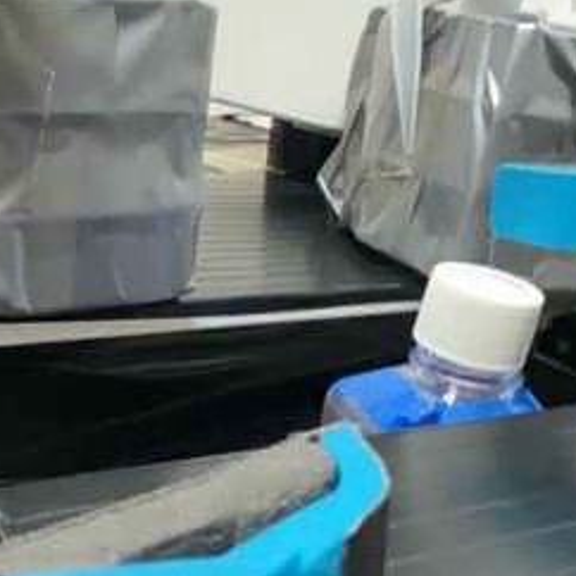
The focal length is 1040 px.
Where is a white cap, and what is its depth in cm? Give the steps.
Position in the image: (479, 312)
Edges: (425, 300), (531, 335)
Size in pixels = √((531 - 425)² + (335 - 300)²) = 112 px
Actual size ≈ 3.7 cm
Depth = focal length × actual size / size in pixels = 1040 × 3.7 / 112 = 34.4 cm
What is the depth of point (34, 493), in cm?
25.6
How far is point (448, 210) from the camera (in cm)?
44.8
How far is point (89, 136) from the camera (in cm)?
36.1
